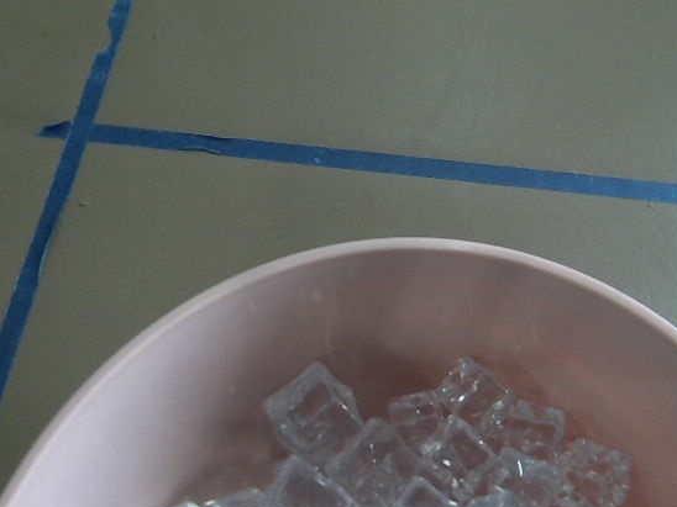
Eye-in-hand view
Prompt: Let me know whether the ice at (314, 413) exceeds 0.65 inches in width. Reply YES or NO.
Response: YES

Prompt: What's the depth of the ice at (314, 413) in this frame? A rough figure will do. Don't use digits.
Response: seven inches

